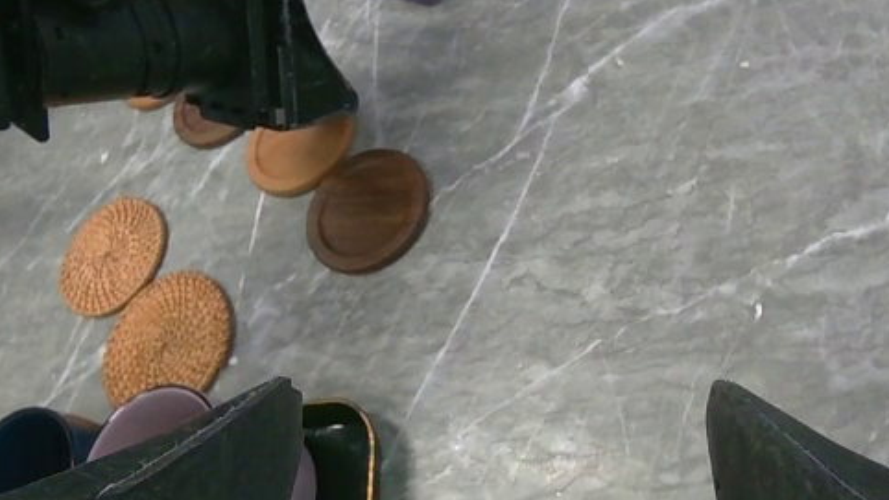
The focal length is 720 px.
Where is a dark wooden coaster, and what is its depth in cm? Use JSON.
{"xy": [369, 211], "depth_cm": 47.1}
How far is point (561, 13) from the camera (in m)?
0.48
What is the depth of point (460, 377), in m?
0.41
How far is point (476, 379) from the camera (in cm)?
40.9
